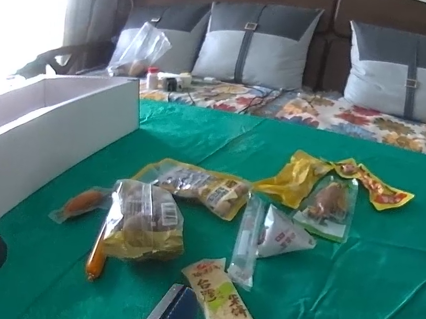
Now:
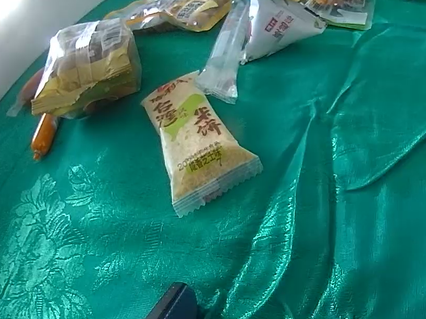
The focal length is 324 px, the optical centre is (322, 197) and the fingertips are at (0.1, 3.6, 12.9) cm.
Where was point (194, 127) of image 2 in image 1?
[229, 308]
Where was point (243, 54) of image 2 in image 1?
[256, 251]
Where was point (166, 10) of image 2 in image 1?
[198, 189]
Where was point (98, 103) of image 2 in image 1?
[149, 259]
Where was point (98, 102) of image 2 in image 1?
[150, 259]
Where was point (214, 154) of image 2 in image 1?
out of view
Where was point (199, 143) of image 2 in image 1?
out of view
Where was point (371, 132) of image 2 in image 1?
out of view
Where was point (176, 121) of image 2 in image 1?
[215, 299]
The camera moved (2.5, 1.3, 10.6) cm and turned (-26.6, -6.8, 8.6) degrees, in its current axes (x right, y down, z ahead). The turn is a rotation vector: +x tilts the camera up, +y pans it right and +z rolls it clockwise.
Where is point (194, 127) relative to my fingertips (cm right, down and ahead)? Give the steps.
Same point in image 1: (229, 308)
Lens distortion: large, but it has little effect on this depth
With the camera's turn undone = (229, 308) rotated by (26.6, 6.8, -8.6) degrees = (279, 162)
Parallax in x = 279 - 194 = 85 px
Pixels from centre = 279 - 322 = -43 px
Depth = (focal length · move right - pixels from centre · move ahead) / parallax = (324 · 2.5 - (-43) · 10.6) / 85 = (810 - (-455.8)) / 85 = 1265.8 / 85 = 14.9 cm
Right of the camera ≈ -6.3 cm
Down from the camera ≈ -3.5 cm
From the fingertips = (right, down, depth) - fingertips = (-6.3, -3.5, 14.9) - (0.1, 3.6, 12.9) = (-6.4, -7.1, 2.0) cm
Between the fingers? no
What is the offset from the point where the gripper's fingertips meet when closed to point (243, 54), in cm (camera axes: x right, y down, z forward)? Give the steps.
Same point in image 1: (256, 251)
Lens distortion: too large to triangulate
Depth ≈ 19.8 cm
Right of the camera ≈ -5.3 cm
Down from the camera ≈ -9.6 cm
From the fingertips = (right, down, depth) - fingertips = (-5.3, -9.6, 19.8) - (0.1, 3.6, 12.9) = (-5.4, -13.2, 6.9) cm
Between the fingers? no
